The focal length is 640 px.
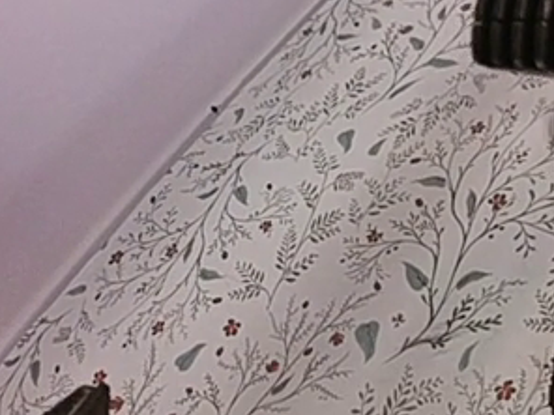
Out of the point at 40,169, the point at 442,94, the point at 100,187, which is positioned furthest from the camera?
the point at 100,187

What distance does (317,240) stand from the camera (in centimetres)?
55.6

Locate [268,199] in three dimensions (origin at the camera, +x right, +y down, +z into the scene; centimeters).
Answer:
(-0.8, -0.8, 61.9)

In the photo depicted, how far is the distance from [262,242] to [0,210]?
11.32 inches

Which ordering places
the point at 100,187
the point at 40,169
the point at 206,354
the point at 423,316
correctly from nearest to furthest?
1. the point at 423,316
2. the point at 206,354
3. the point at 40,169
4. the point at 100,187

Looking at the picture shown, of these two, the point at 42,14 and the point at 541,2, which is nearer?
the point at 541,2

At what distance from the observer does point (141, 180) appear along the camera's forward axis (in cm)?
73.8

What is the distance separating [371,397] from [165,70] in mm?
463

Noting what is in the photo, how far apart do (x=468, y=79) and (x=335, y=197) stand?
17.8 cm

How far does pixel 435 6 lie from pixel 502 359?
45.5 centimetres

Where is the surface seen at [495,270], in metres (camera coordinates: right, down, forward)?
(0.159, 0.049, 0.451)

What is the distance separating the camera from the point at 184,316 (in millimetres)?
570

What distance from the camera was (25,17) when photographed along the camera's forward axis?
606 mm

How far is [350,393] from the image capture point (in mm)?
445

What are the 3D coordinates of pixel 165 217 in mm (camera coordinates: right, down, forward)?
(-118, 12, 676)

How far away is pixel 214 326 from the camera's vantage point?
21.52 inches

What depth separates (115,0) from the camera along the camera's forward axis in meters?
0.67

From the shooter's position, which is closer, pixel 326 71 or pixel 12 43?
pixel 12 43

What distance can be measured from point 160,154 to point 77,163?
107 mm

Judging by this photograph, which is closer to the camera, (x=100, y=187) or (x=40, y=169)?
(x=40, y=169)

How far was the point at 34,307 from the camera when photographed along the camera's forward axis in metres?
0.68

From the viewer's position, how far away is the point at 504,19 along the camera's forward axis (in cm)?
8.9

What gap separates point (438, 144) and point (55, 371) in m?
0.43
